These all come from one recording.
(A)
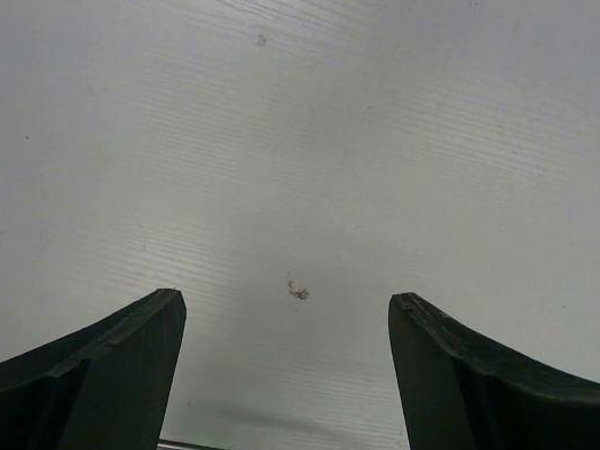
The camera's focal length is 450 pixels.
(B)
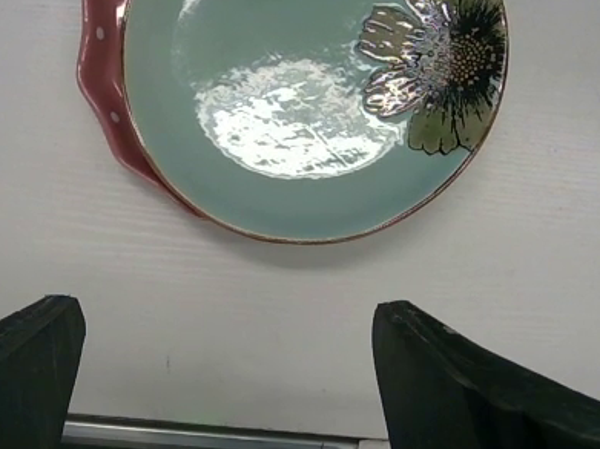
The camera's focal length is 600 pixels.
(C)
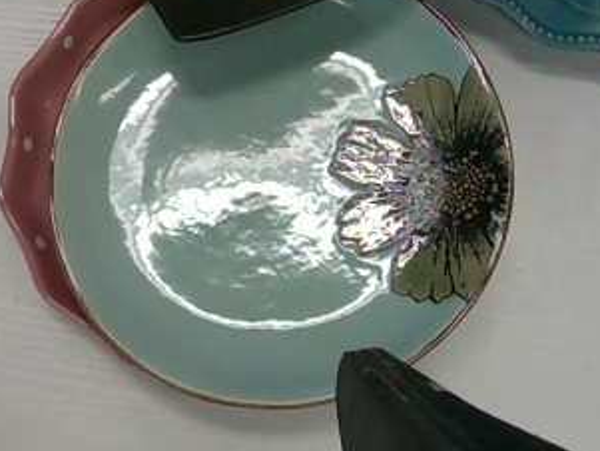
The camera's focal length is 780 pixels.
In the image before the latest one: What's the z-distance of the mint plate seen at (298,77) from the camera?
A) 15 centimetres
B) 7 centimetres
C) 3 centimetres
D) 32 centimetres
D)
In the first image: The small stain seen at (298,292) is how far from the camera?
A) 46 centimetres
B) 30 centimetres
B)
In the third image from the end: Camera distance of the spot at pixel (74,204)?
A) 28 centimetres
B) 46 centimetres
A)
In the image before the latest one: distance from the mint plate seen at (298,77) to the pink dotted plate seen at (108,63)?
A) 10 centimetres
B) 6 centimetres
A)
